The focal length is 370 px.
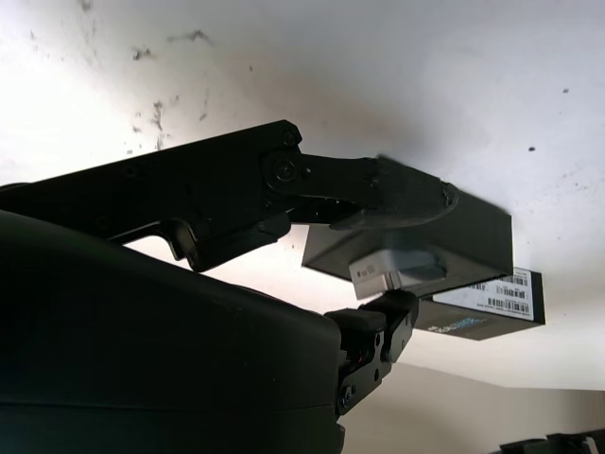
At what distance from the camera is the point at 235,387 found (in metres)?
0.067

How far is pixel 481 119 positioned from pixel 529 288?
160 mm

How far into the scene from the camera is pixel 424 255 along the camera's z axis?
0.180 meters

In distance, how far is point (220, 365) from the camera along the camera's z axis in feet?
0.213

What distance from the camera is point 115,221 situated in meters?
0.072

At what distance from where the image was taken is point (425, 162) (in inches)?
6.93

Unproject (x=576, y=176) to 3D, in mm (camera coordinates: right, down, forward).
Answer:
(121, -24, 168)

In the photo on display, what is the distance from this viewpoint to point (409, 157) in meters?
0.175

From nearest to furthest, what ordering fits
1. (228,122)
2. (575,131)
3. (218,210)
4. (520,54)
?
1. (218,210)
2. (520,54)
3. (575,131)
4. (228,122)

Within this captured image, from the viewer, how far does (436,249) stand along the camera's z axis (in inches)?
6.88

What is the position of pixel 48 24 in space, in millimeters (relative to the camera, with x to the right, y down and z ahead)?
(-105, -82, 148)

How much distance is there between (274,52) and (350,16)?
3.2 centimetres

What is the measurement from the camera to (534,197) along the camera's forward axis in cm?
18.4

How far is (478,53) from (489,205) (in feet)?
0.302

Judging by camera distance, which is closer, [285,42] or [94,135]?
[285,42]

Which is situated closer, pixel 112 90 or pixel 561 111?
pixel 561 111

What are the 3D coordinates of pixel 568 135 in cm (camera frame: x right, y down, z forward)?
(10.4, -3.7, 14.8)

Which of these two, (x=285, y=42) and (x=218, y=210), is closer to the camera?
(x=218, y=210)

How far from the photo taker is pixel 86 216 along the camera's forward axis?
2.71 inches

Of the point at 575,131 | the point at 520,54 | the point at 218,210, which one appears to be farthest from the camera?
the point at 575,131

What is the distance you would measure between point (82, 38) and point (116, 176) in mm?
118

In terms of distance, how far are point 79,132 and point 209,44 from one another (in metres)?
0.115
